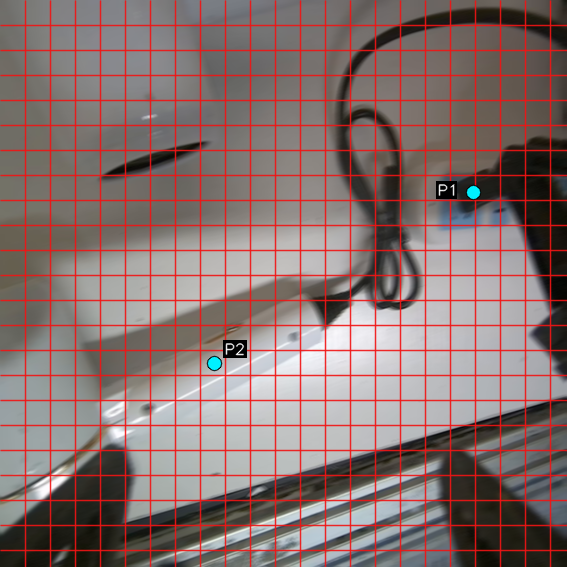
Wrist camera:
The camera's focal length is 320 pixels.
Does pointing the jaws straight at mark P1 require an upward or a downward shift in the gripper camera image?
Up.
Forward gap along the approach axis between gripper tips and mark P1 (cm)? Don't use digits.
Fourteen centimetres.
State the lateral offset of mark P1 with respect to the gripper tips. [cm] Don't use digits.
Twelve centimetres right.
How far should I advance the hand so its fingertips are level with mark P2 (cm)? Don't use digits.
Eight centimetres.
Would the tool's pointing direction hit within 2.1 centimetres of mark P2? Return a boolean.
False
